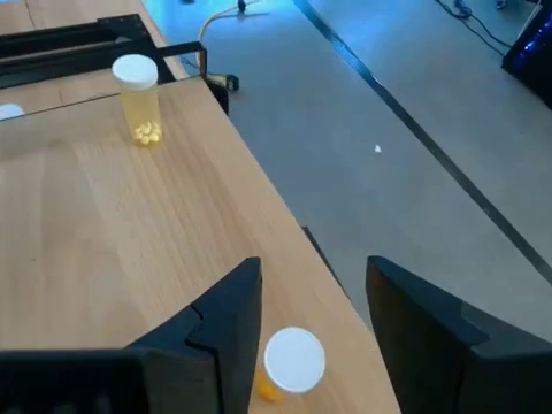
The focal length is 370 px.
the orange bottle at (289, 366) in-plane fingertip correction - left: 1 centimetre and down: 6 centimetres
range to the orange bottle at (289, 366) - 15 centimetres
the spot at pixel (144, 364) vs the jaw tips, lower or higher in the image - lower
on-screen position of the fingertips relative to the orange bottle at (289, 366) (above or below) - above
